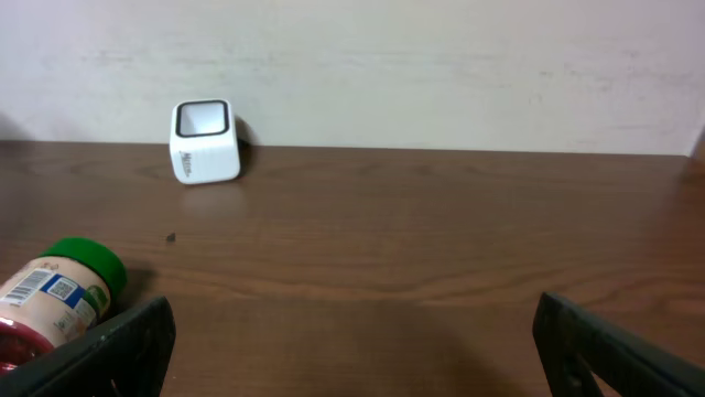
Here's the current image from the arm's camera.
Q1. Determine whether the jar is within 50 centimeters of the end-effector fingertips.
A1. yes

